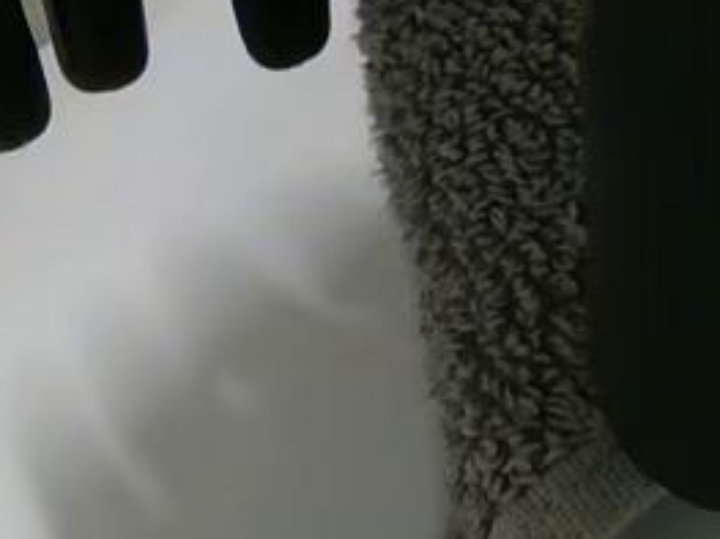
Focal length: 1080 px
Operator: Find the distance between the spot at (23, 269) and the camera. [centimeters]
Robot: 34.2 centimeters
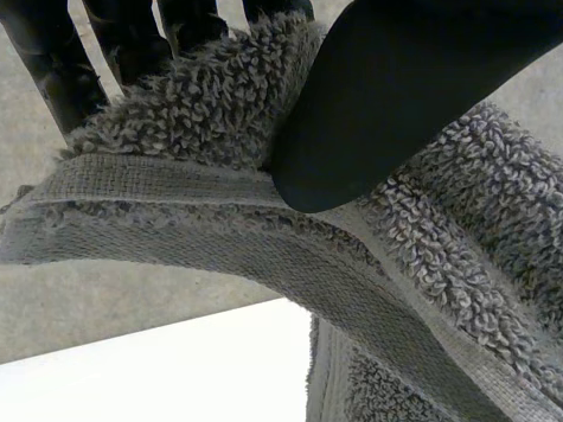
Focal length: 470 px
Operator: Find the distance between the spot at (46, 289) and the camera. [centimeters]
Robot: 60.4 centimeters
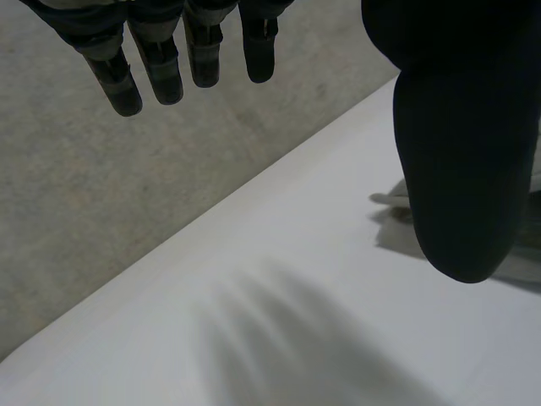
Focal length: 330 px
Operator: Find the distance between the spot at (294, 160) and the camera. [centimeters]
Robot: 63.9 centimeters
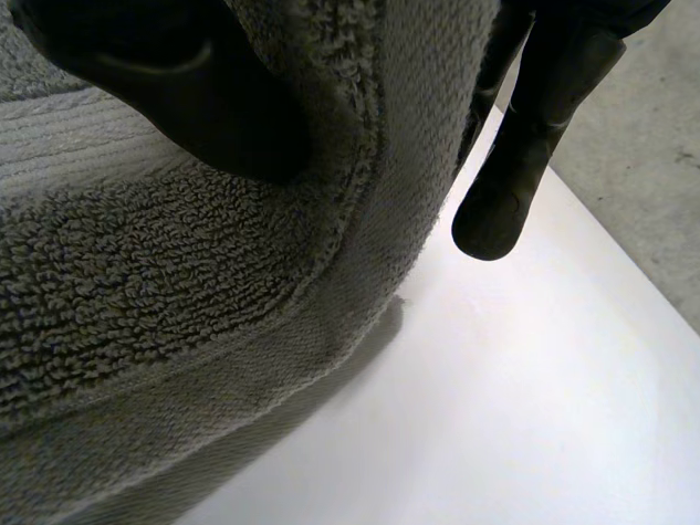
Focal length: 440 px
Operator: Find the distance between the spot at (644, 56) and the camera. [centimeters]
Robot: 45.5 centimeters
